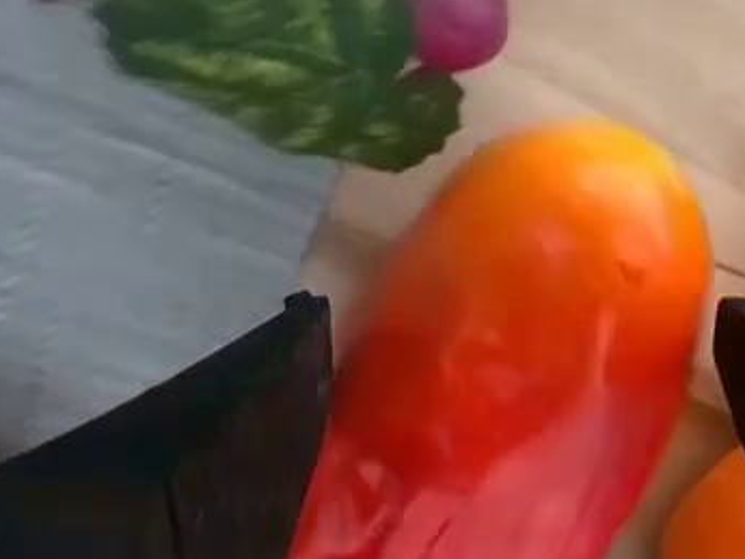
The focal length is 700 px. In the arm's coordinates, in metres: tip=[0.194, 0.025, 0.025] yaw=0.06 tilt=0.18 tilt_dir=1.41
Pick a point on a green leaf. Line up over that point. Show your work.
Green leaf: pixel (260, 22)
Going straight down, the gripper lands at: (536, 323)
Error right in the image ~ -0.040 m
Error up in the image ~ 0.046 m
Image right, in the arm's axes = (cos(yaw), sin(yaw)) = (cos(0.06), sin(0.06)) = (0.998, 0.060)
Image up, in the arm's axes = (-sin(yaw), cos(yaw)) = (-0.060, 0.998)
Move = error right * image right + error up * image up = -0.040 * (0.998, 0.060) + 0.046 * (-0.060, 0.998) = (-0.043, 0.044) m
Goal = tip + move = (0.194, 0.025) + (-0.043, 0.044) = (0.151, 0.069) m
Distance to move = sqrt((-0.043)**2 + 0.044**2) = 0.062 m
Lined up to begin with (within 0.02 m)? 0.062 >= 0.02, so no
